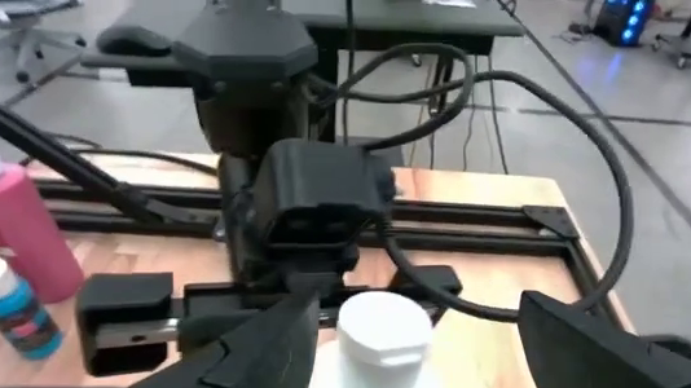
Query: Where, left or right, would the blue bottle at (5, 299) be in a top-bottom flipped copy of the picture?
Result: left
Query: Pushing the blue bottle at (5, 299) leftward: does that bring it nearer the image centre?
Result: no
Query: Rejecting the object shown higher in the frame, which of the paint bottle at (8, 212) or the blue bottle at (5, 299) would be chosen?
Result: the blue bottle
